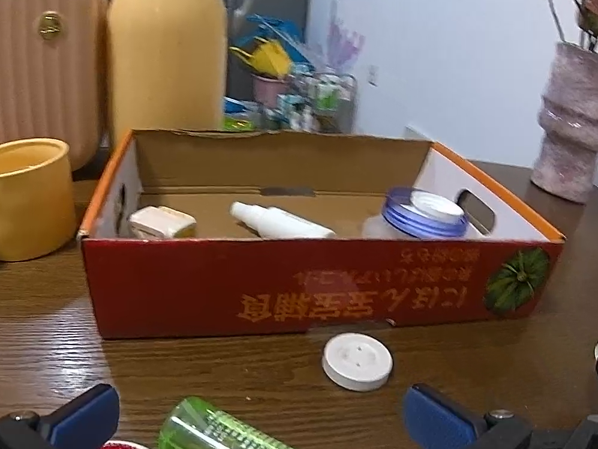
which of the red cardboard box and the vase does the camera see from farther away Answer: The vase
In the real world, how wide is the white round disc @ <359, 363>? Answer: 0.041 m
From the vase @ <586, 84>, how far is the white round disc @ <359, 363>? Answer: 0.574 m
